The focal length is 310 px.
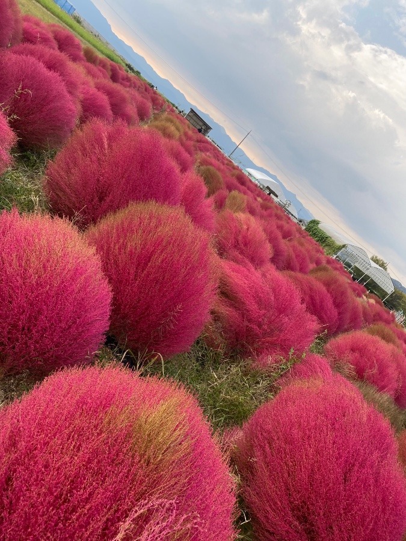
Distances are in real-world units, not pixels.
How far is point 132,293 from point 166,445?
1014 millimetres

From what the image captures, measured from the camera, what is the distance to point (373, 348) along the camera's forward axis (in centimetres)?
403

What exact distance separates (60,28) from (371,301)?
657 inches

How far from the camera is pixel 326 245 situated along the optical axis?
114 ft

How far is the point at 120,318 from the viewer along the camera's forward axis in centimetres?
180

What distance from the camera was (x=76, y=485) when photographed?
2.08 feet

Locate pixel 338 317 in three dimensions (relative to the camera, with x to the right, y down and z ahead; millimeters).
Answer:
(2472, 848, 5613)

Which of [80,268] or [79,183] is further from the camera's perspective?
[79,183]

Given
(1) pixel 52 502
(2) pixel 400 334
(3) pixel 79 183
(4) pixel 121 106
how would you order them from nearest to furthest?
(1) pixel 52 502 < (3) pixel 79 183 < (4) pixel 121 106 < (2) pixel 400 334

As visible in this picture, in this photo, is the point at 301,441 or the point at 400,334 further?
the point at 400,334

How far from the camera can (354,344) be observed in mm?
4141

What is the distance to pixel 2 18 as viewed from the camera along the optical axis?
12.8 ft

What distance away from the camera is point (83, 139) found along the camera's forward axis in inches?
103

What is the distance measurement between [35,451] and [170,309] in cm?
119

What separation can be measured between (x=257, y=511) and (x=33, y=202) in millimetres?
2582

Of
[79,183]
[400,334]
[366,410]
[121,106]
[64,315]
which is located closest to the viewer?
[64,315]

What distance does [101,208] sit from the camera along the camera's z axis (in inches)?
93.4

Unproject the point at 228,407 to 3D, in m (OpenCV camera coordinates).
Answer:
(0.20, 1.11, 2.49)

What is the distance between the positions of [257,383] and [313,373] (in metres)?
0.52

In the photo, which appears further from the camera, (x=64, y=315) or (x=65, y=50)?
(x=65, y=50)

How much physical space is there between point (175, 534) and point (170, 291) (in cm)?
118

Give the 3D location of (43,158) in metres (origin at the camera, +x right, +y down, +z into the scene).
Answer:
(-1.87, -1.32, 3.62)

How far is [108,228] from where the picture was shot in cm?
190
